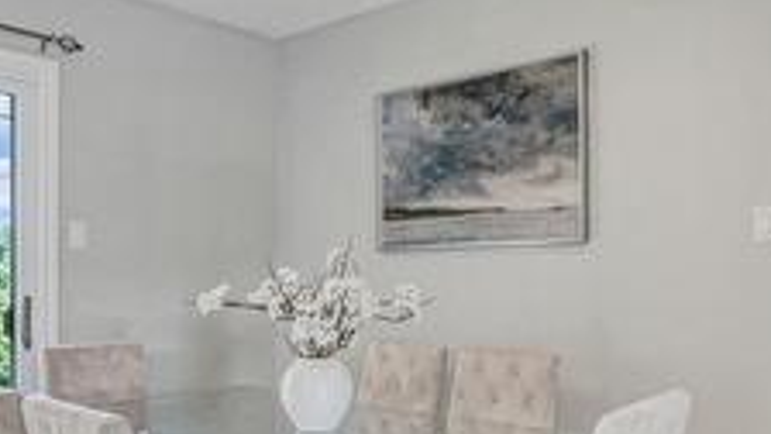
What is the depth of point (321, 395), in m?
2.35
